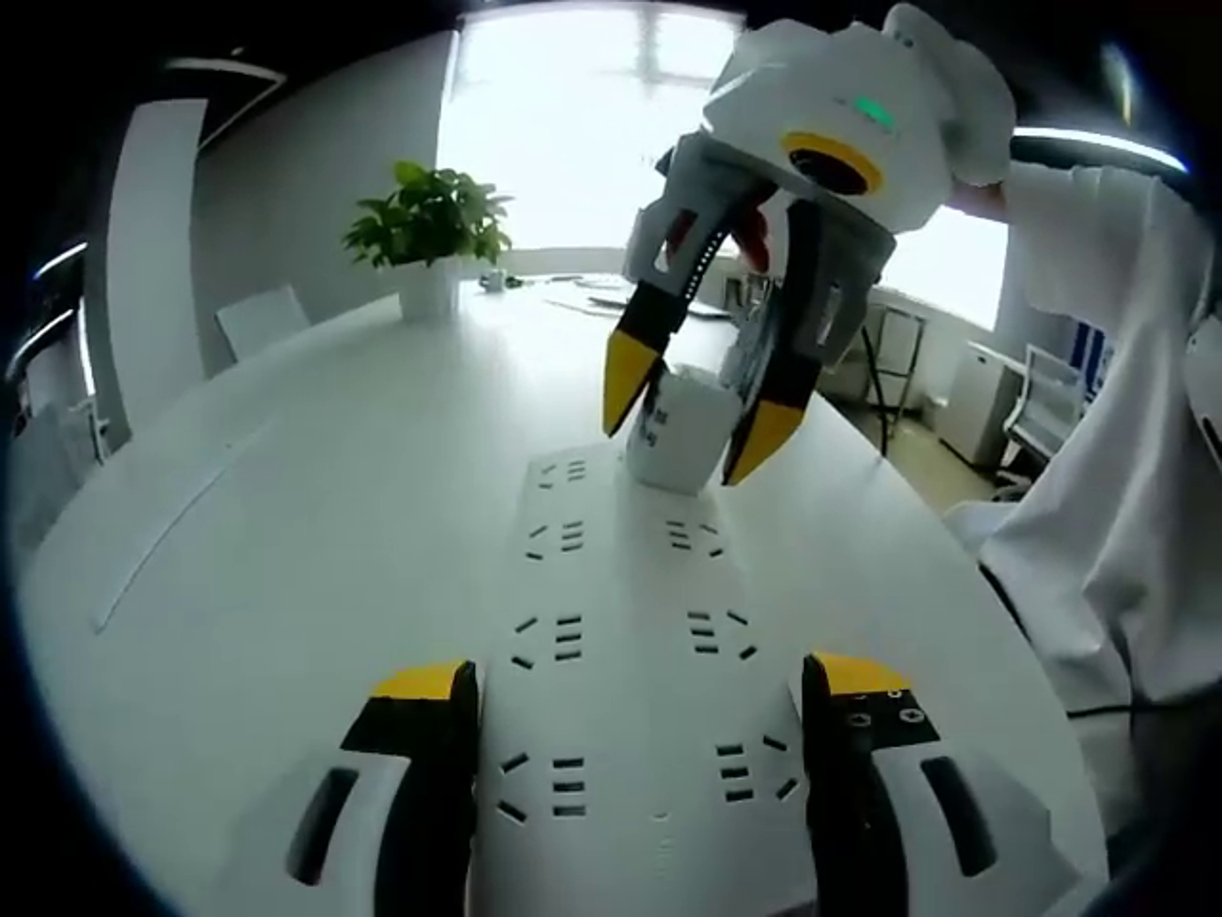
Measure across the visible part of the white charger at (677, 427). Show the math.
Actual span ≈ 4.0 cm
Opposite edges: (640, 409), (724, 451)
Span in pixels = √((724 − 640)² + (451 − 409)²) = 94 px
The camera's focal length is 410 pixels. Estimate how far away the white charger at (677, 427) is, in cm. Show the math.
Depth = focal length × actual span / span in pixels = 410 × 4.0 / 94 = 17.4 cm
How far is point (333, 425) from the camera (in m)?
0.298
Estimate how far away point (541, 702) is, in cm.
9.2
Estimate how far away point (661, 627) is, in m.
0.114
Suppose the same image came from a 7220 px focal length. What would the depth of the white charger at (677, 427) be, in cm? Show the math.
Depth = focal length × actual span / span in pixels = 7220 × 4.0 / 94 = 307.2 cm
